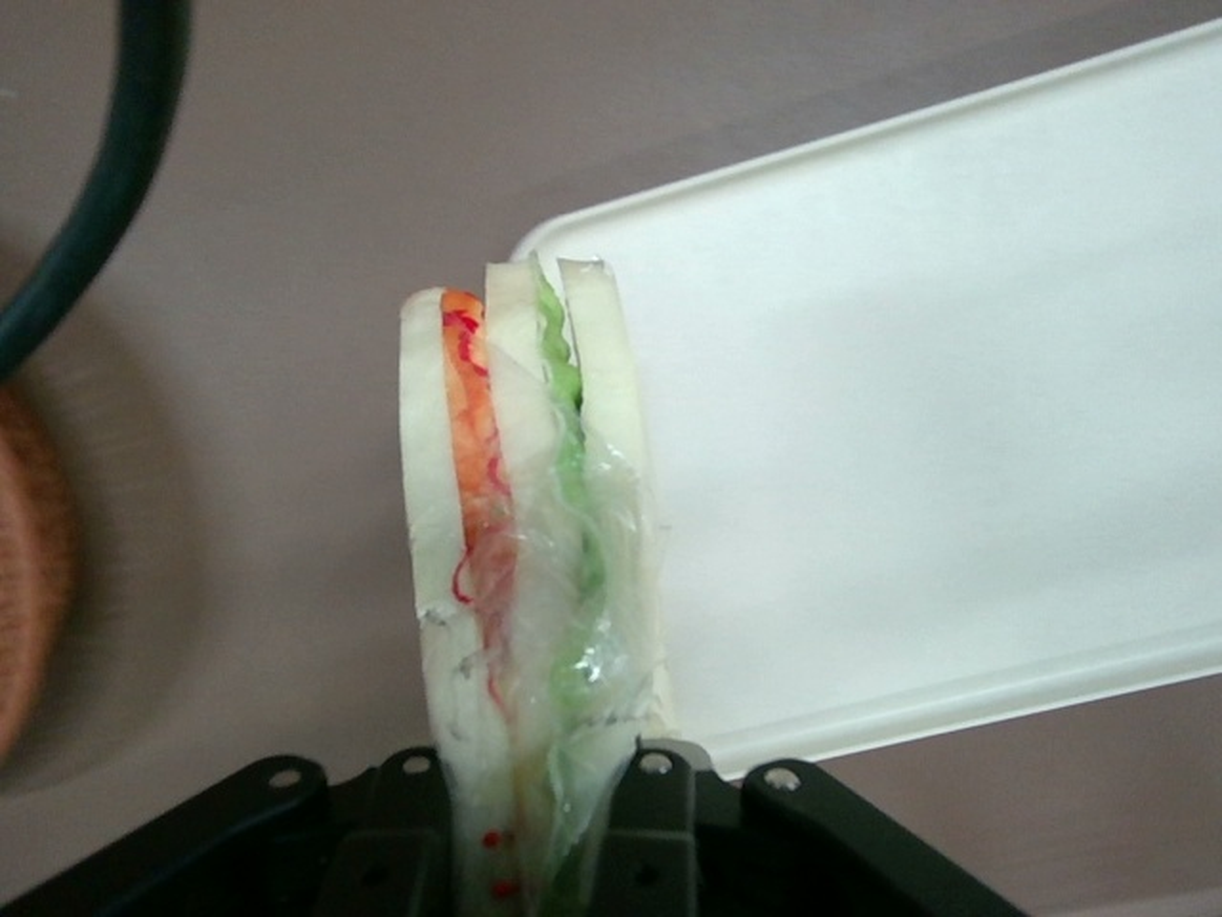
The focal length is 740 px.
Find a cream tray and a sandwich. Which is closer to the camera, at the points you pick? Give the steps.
Cream tray: pixel (957, 440), depth ≈ 32.3 cm
Sandwich: pixel (527, 556), depth ≈ 12.7 cm
Comparison: 12.7 < 32.3
Answer: sandwich
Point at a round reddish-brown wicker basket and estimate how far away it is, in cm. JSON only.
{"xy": [29, 572], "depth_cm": 29.7}
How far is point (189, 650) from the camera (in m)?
0.361
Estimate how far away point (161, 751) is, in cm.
37.3
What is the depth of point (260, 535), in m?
0.349
